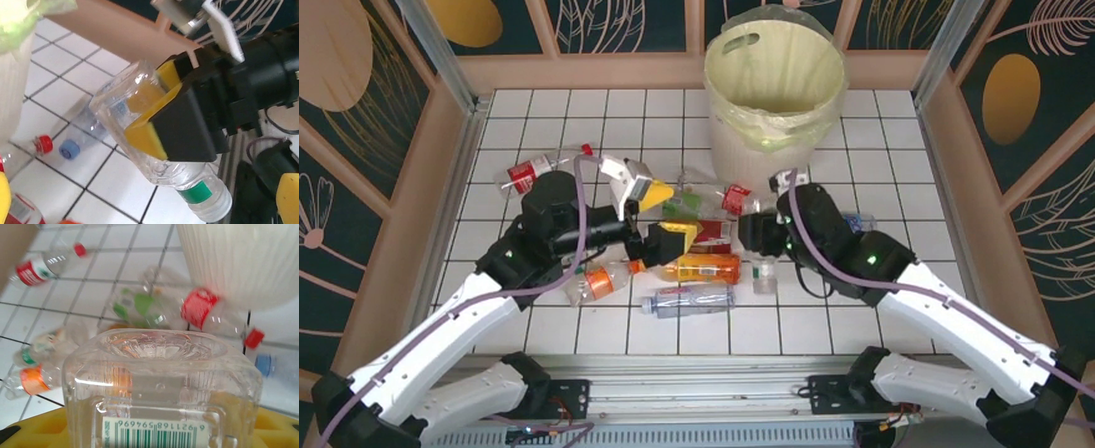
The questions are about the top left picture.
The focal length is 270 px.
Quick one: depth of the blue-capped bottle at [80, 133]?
20.3 inches.
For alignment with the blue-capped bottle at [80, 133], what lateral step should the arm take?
Left: 4.5 inches.
